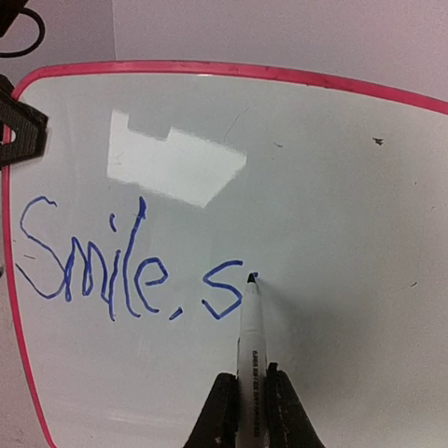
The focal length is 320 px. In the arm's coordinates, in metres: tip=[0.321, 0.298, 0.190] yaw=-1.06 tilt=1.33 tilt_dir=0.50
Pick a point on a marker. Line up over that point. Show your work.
Marker: pixel (251, 434)
Spot straight below the gripper: (256, 386)
Gap right in the picture ≈ -0.003 m
Gap up in the picture ≈ -0.019 m
Picture right, in the arm's axes = (cos(yaw), sin(yaw)) = (cos(-1.06), sin(-1.06)) = (0.489, -0.872)
Picture up, in the arm's axes = (-sin(yaw), cos(yaw)) = (0.872, 0.489)
Move = gap right × picture right + gap up × picture up = -0.003 × (0.489, -0.872) + (-0.019) × (0.872, 0.489) = (-0.018, -0.007) m
New position = tip + move = (0.321, 0.298) + (-0.018, -0.007) = (0.303, 0.291) m
Distance to move = √((-0.018)² + (-0.007)²) = 0.019 m
Lined up already (within 0.02 m)? 0.019 < 0.02, so yes
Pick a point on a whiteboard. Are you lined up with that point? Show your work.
Whiteboard: pixel (390, 219)
Spot straight below the gripper: (256, 386)
Gap right in the picture ≈ 0.059 m
Gap up in the picture ≈ 0.064 m
Picture right, in the arm's axes = (cos(yaw), sin(yaw)) = (cos(-1.06), sin(-1.06)) = (0.489, -0.872)
Picture up, in the arm's axes = (-sin(yaw), cos(yaw)) = (0.872, 0.489)
Move = gap right × picture right + gap up × picture up = 0.059 × (0.489, -0.872) + 0.064 × (0.872, 0.489) = (0.085, -0.020) m
New position = tip + move = (0.321, 0.298) + (0.085, -0.020) = (0.406, 0.278) m
Distance to move = √(0.085² + (-0.020)²) = 0.087 m
Lined up (within 0.02 m)? 0.087 ≥ 0.02, so no
